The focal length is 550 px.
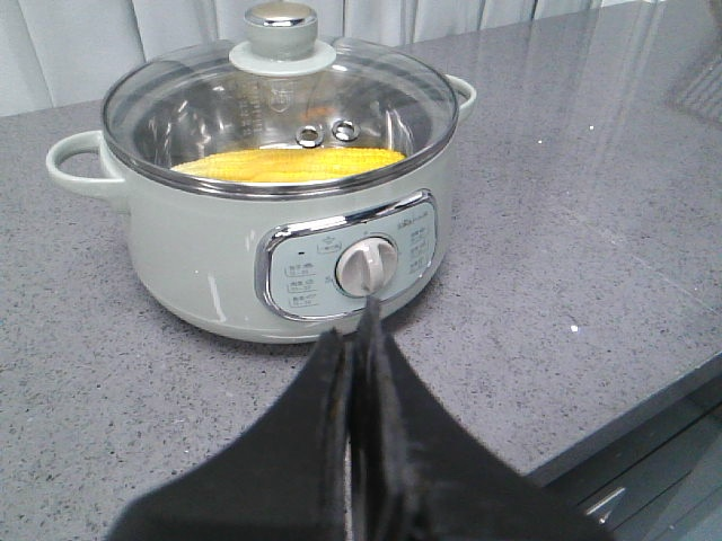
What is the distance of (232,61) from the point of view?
34.8 cm

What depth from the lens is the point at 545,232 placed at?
49.3 cm

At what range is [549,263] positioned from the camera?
1.511 ft

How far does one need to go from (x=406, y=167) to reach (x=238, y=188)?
0.316 feet

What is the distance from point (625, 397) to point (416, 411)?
324 mm

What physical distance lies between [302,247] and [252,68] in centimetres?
12.1

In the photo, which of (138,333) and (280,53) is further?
(138,333)

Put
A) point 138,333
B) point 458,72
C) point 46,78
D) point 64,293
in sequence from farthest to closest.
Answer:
point 458,72, point 46,78, point 64,293, point 138,333

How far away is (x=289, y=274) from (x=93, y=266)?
0.219 metres

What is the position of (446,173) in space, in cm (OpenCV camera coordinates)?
(5.4, -4.7, 35.4)

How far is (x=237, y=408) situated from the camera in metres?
0.344

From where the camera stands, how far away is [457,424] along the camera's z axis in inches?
3.23

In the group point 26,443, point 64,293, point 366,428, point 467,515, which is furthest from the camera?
point 64,293

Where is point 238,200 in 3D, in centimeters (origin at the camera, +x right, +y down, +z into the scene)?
(-6.5, -2.4, 29.2)

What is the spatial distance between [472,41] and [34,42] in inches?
24.37

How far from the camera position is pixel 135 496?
0.986 feet

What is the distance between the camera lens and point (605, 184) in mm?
559

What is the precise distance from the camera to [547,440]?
33.1cm

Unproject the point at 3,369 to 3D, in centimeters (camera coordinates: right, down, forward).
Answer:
(-23.5, 8.1, 36.6)

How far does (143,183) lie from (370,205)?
0.128 m

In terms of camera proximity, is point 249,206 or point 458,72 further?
point 458,72

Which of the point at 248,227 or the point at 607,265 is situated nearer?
the point at 248,227

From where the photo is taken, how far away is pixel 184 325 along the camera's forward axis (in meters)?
0.398
